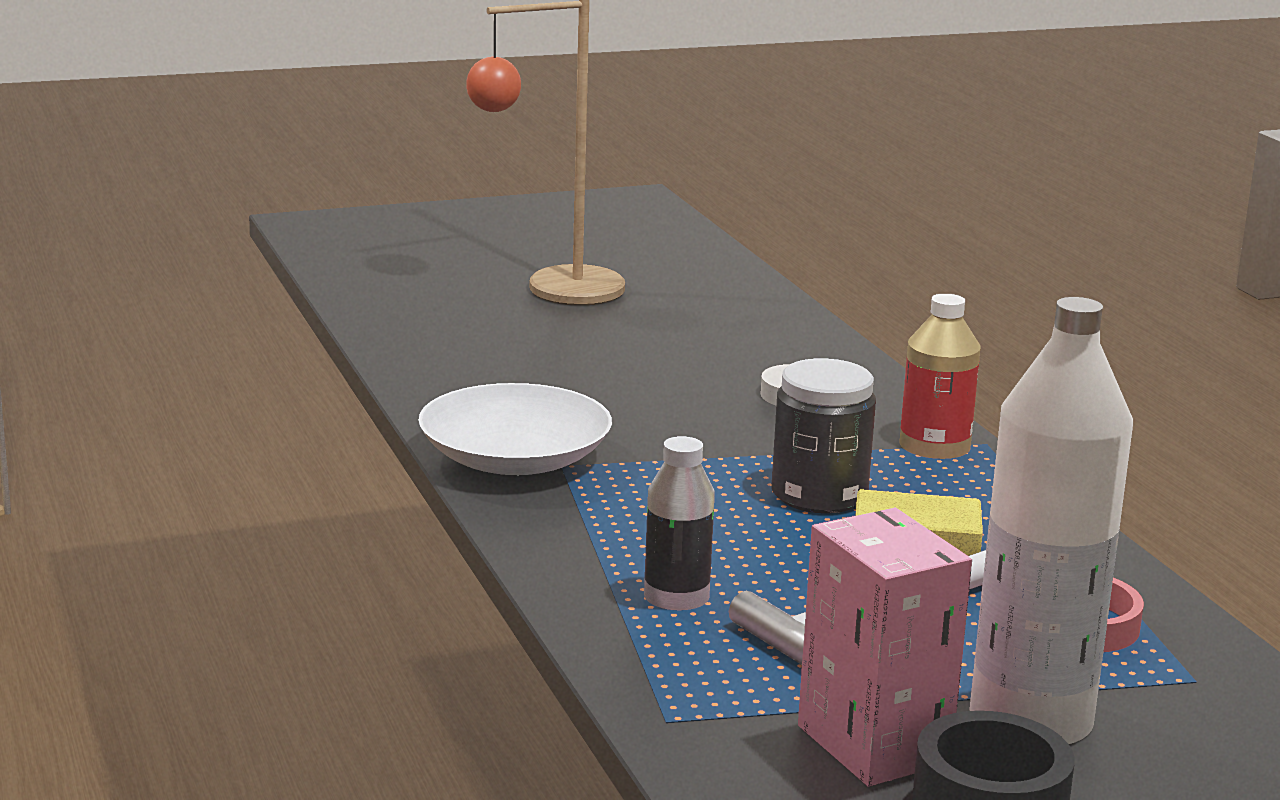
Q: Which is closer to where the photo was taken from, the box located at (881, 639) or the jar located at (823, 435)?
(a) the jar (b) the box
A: (b) the box
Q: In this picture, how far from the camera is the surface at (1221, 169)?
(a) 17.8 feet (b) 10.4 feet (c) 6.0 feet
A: (a) 17.8 feet
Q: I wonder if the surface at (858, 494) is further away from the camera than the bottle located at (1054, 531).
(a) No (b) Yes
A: (b) Yes
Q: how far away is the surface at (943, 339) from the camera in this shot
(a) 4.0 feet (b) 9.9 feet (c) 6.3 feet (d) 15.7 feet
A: (c) 6.3 feet
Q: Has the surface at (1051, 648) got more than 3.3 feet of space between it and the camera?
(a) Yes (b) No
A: (a) Yes
